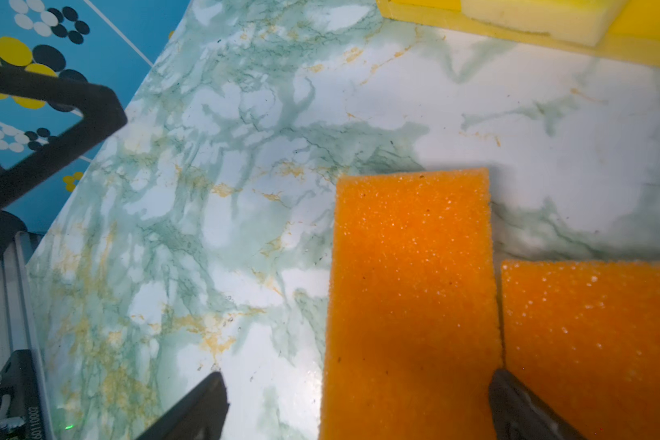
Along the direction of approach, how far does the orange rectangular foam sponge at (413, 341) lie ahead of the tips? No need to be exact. 2 cm
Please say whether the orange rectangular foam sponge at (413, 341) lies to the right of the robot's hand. Yep
